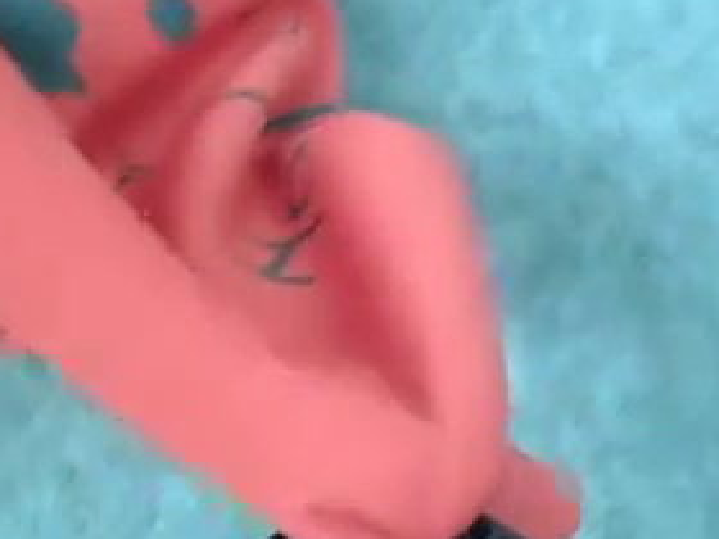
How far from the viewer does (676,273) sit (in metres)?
0.304

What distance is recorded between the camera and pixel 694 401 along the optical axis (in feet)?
0.998

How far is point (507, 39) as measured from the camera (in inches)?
11.79

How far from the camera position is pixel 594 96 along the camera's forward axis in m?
0.302

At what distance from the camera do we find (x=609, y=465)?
11.85 inches

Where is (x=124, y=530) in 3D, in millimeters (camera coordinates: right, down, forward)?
(-57, 63, 287)

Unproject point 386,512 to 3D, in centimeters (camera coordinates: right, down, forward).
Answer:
(0.3, 2.8, 13.4)

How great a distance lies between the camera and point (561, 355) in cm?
30.0

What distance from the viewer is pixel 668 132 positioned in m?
0.305

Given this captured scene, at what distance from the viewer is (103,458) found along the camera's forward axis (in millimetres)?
286

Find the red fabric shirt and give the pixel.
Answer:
(165, 237)
